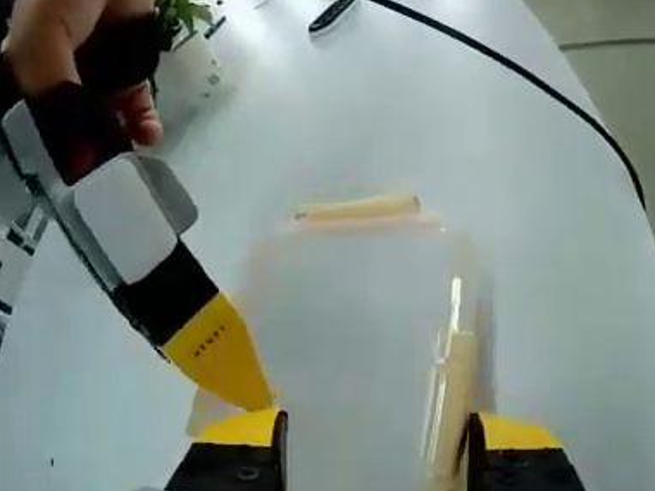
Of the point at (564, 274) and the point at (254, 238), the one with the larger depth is the point at (254, 238).
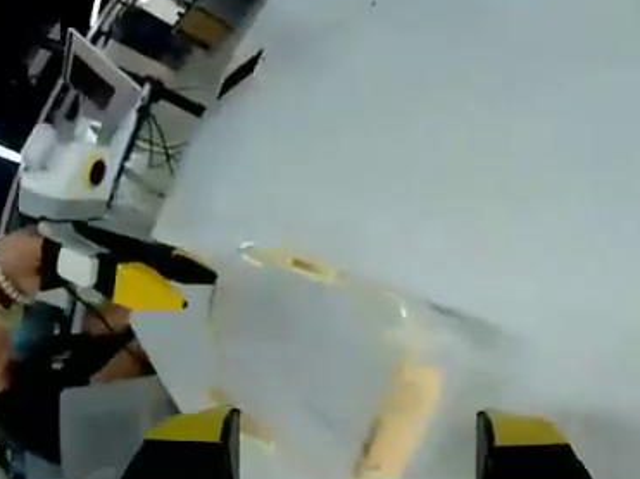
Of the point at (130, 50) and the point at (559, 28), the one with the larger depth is the point at (130, 50).
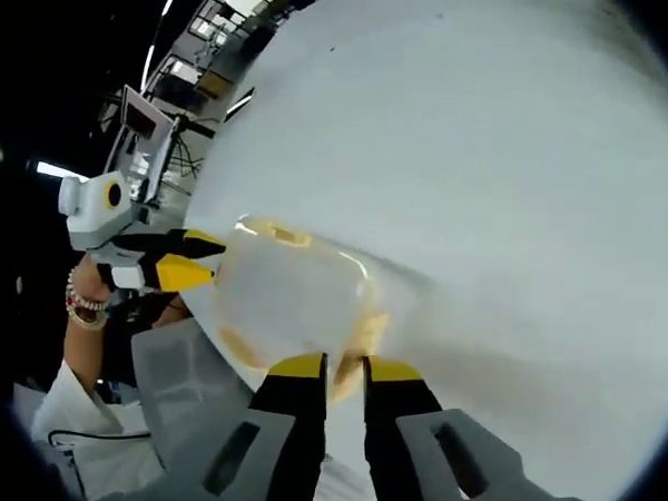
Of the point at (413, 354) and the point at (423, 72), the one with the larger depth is the point at (423, 72).
